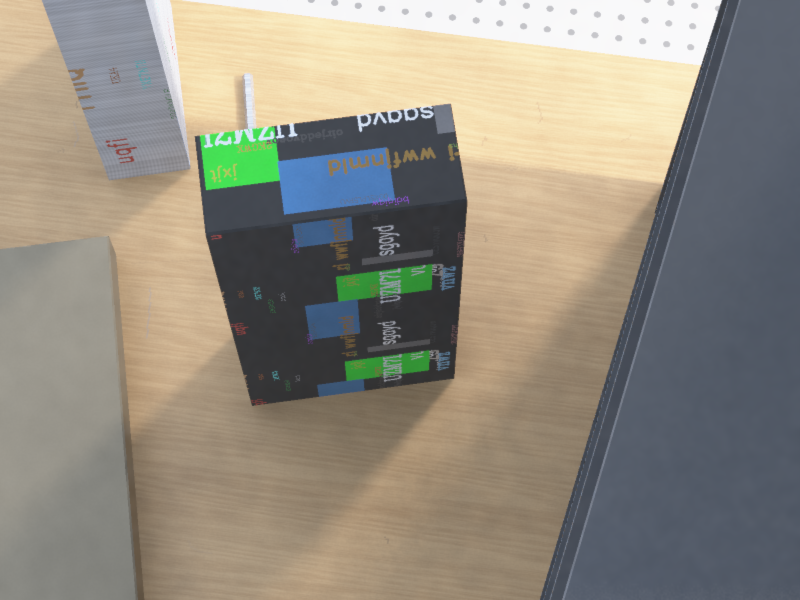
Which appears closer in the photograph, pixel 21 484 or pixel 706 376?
pixel 706 376

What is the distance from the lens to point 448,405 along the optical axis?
777 mm

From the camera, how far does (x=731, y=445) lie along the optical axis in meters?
0.287

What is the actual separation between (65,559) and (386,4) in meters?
1.005

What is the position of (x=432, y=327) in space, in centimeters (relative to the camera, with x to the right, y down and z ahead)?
(1.3, 1.1, 71.6)

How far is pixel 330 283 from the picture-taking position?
0.656 metres

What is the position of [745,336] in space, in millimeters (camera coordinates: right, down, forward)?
(57, 6, 293)

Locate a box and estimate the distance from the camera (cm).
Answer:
[338, 250], 62.8 cm

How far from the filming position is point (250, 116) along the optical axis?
2.702 ft

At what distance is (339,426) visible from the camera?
0.774m

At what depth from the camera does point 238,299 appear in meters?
0.658

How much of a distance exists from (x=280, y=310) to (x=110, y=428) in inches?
4.70

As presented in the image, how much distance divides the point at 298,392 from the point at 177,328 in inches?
2.58

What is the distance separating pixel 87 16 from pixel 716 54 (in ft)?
0.953

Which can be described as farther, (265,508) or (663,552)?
(265,508)

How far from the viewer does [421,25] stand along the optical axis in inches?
64.69

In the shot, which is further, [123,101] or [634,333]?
[123,101]

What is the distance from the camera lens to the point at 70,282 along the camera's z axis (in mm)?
774
